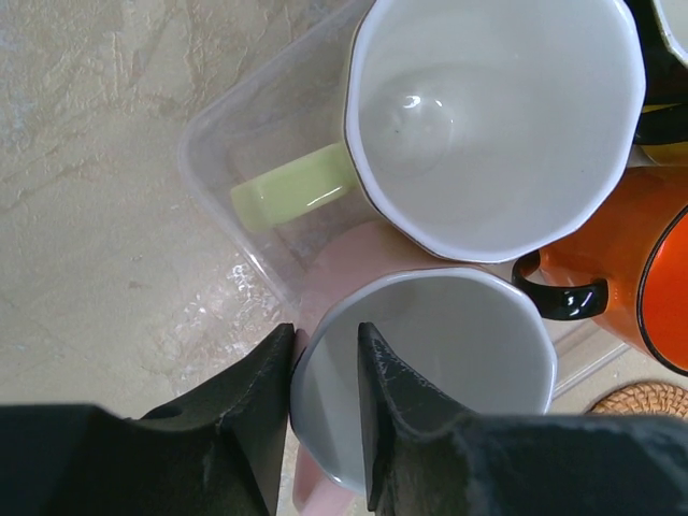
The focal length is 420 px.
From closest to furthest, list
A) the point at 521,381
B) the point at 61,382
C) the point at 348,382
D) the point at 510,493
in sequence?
the point at 510,493
the point at 521,381
the point at 348,382
the point at 61,382

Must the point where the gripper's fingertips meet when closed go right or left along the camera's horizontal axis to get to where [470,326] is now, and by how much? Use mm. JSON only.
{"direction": "right", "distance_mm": 53}

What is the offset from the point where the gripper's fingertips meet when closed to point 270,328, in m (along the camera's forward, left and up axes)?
(0.088, 0.036, -0.013)

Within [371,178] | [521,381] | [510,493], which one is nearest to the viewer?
[510,493]

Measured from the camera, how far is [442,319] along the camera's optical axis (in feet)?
0.56

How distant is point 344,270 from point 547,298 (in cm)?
9.1

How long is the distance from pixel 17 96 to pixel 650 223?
0.28m

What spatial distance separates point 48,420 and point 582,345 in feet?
0.96

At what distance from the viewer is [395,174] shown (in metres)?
0.22

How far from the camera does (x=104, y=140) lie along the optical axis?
0.20 meters

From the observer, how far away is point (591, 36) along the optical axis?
4.45 inches

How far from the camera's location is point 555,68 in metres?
0.13

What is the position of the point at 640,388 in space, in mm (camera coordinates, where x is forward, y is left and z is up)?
(275, -193, -84)

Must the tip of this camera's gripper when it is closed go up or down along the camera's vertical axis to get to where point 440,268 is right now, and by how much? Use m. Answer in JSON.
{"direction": "up", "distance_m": 0.023}

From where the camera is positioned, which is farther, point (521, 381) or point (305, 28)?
point (305, 28)

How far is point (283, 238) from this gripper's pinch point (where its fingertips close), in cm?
9.0

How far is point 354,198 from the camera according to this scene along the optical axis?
0.22 m

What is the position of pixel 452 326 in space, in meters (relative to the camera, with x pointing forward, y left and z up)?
(0.164, -0.040, -0.025)

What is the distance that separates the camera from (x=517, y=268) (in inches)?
7.97

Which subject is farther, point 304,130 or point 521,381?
point 304,130

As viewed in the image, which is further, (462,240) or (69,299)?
(69,299)

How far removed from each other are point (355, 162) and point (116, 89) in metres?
0.15

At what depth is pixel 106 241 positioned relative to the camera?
0.703 ft

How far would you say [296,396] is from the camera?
0.12 metres

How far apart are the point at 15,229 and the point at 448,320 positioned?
0.21m

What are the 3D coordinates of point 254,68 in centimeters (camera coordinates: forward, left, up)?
(20.3, 4.6, 9.4)

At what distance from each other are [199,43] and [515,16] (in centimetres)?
14.5
